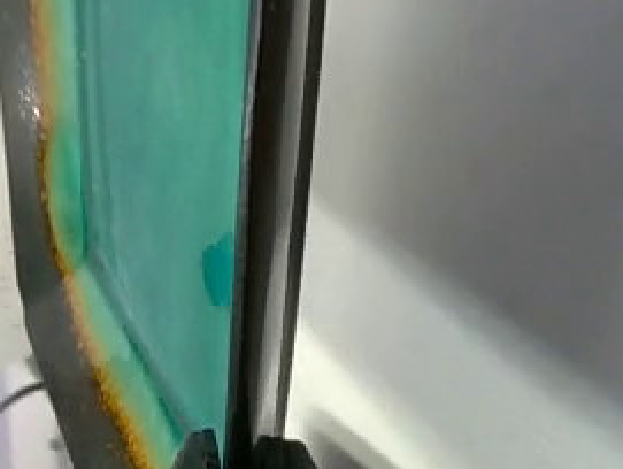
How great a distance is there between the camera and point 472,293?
0.914 ft

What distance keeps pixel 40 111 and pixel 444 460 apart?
169mm

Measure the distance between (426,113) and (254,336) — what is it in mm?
181

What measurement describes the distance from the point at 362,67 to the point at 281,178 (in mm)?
209

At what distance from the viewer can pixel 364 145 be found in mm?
320

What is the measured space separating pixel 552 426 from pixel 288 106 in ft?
0.567

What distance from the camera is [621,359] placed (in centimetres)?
23.2

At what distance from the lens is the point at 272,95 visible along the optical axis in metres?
0.111

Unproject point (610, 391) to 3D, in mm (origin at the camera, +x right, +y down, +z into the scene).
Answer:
(77, 41, 235)

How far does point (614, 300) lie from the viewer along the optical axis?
9.15 inches

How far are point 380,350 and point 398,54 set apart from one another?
102 mm

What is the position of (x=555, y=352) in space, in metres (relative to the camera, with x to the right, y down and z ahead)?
(0.067, 0.033, 0.251)

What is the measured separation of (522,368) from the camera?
0.861ft

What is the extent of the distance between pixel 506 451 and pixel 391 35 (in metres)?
0.136

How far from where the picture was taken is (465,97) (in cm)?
27.2

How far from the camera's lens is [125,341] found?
0.231m

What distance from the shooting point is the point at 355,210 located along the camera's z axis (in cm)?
33.0

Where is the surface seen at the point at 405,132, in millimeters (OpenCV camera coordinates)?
(30, -33, 299)
